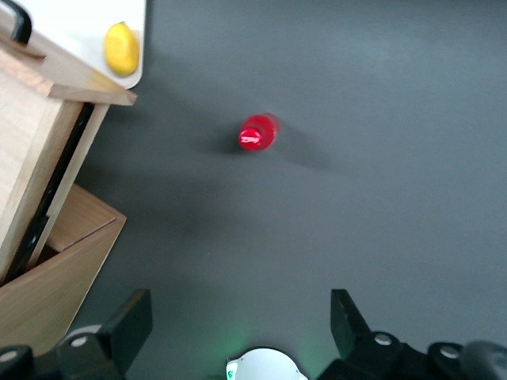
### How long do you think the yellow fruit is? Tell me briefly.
I'd put the yellow fruit at 8.2 centimeters.

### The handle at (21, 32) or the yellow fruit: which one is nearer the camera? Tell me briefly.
The handle is in front.

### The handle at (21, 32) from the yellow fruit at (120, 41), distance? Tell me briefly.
approx 22.8 centimeters

